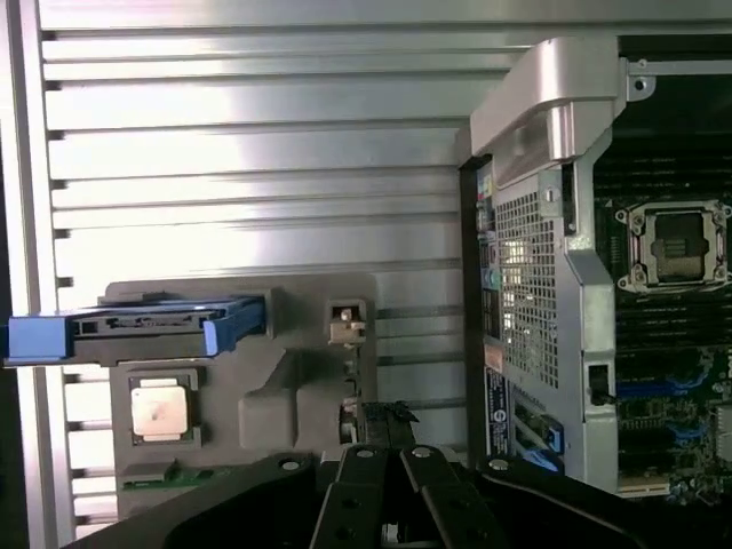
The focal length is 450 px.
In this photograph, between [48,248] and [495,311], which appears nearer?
[495,311]

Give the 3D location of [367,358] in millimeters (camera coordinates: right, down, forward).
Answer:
(2, 66, 377)

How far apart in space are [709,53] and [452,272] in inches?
8.55

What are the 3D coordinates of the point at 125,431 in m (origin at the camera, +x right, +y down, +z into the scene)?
(-0.194, 0.123, 0.361)

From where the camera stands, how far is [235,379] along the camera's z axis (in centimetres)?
36.9

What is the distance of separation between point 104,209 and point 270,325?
17.7 cm

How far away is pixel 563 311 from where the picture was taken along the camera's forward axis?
233mm

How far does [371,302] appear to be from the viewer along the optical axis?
37.6 centimetres

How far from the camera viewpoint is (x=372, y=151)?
376 mm

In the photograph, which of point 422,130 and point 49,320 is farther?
point 422,130

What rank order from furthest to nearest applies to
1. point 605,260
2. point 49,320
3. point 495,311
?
point 605,260, point 495,311, point 49,320

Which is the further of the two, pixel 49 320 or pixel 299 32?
pixel 299 32

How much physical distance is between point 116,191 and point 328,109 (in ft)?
0.620

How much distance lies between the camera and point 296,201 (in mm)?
375

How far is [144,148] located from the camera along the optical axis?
0.369 m

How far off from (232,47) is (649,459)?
1.602 feet

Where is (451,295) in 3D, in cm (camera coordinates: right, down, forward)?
(7.3, 1.4, 38.3)

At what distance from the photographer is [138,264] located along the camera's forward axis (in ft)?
1.220

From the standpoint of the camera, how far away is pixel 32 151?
0.364m

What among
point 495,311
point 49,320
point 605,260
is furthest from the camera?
point 605,260

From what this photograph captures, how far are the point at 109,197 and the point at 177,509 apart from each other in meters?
0.355

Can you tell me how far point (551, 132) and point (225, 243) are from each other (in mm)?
261

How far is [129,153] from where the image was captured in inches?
14.54
